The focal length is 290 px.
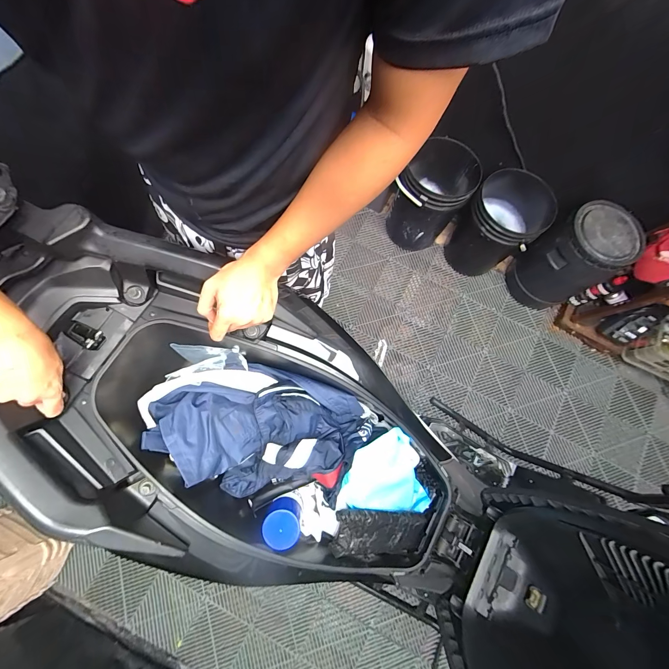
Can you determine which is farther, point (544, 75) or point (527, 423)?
point (527, 423)

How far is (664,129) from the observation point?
585 millimetres

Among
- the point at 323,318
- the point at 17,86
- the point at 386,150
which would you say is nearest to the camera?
the point at 386,150

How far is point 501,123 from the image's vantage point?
42.97 inches

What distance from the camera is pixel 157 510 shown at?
43.8 cm

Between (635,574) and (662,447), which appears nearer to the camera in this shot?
(635,574)

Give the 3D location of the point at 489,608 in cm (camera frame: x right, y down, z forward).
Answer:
(26.5, 47.0, 50.1)

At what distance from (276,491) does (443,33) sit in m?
0.646

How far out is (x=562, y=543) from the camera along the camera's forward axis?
0.493 meters

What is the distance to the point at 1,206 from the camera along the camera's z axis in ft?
1.226

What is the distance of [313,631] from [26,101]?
1885 millimetres

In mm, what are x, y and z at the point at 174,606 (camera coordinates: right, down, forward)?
(-597, 1014, 1090)

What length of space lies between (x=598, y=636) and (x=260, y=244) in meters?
0.742

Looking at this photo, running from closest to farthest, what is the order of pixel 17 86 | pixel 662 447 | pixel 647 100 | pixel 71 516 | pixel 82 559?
pixel 71 516, pixel 647 100, pixel 17 86, pixel 82 559, pixel 662 447

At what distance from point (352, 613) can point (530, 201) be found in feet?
5.667

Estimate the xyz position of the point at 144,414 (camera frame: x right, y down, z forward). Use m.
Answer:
(-0.313, 0.132, 0.482)

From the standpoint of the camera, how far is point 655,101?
0.631 metres

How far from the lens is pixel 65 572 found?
1.104 meters

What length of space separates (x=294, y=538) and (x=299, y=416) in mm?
193

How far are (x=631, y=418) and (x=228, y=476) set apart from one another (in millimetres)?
1681

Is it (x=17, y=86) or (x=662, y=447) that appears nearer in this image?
(x=17, y=86)

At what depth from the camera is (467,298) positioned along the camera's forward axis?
1.425 meters

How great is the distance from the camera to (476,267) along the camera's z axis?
138.4 cm
